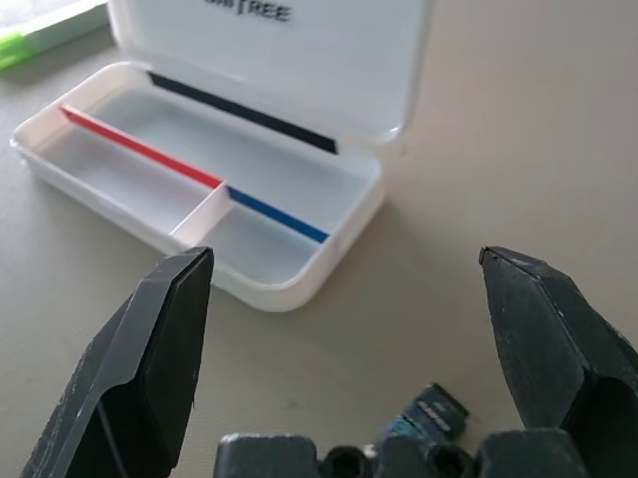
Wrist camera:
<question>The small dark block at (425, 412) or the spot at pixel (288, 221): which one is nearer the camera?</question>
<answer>the small dark block at (425, 412)</answer>
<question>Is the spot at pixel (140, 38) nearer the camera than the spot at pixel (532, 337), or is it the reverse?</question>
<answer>the spot at pixel (532, 337)</answer>
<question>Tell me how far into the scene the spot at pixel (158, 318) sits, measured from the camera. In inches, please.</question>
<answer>3.4 in</answer>
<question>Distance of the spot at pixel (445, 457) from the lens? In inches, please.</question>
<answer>2.5 in</answer>
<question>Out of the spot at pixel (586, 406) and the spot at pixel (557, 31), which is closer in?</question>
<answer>the spot at pixel (586, 406)</answer>
